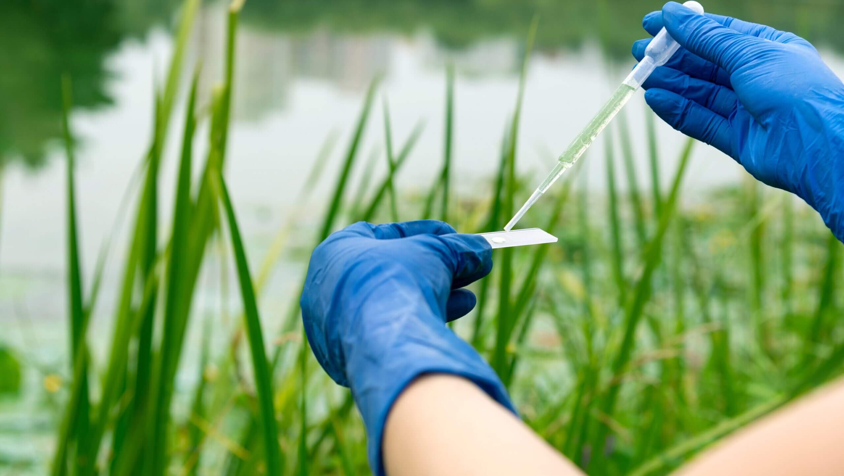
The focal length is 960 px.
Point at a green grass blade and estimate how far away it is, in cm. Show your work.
Position in the image: (509, 211)
Edges: (499, 373), (534, 16)
Size in pixels = √((534 − 499)² + (373 − 16)²) = 359 px
Physical size ≈ 40.0 cm
Depth = focal length × physical size / size in pixels = 960 × 40.0 / 359 = 107.0 cm
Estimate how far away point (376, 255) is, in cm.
83.3
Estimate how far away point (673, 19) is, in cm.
102.5
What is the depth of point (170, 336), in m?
1.041
